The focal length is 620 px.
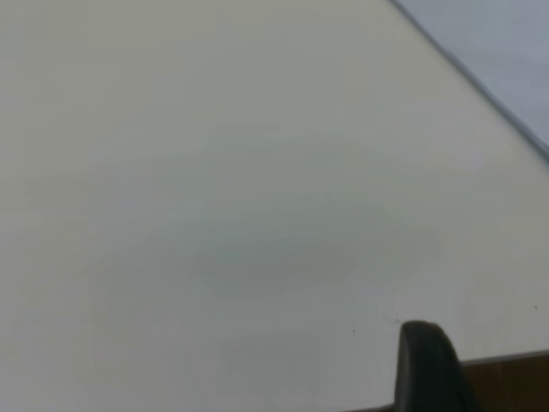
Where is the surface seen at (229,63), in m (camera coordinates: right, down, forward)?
(-0.043, -0.135, 0.593)

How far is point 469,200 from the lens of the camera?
518mm

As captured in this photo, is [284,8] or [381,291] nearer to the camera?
[381,291]

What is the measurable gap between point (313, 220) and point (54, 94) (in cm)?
27.2

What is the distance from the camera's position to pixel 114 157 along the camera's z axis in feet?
1.81

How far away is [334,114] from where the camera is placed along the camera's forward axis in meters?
0.56

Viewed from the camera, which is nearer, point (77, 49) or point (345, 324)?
point (345, 324)

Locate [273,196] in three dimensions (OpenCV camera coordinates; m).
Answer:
(-0.001, -0.008, 0.528)

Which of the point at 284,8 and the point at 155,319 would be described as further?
the point at 284,8

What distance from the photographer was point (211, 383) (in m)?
0.46

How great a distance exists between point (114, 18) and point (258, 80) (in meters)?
0.16

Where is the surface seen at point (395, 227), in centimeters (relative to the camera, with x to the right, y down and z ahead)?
(10.1, 1.8, 51.1)

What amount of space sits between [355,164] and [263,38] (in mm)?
164

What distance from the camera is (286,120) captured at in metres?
0.56

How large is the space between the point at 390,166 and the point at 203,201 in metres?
0.16

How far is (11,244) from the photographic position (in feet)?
1.70

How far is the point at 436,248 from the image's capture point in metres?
0.50

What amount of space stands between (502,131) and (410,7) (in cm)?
15.9

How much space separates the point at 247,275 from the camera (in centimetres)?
49.7

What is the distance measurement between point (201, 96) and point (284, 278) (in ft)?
0.64

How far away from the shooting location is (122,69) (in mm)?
596
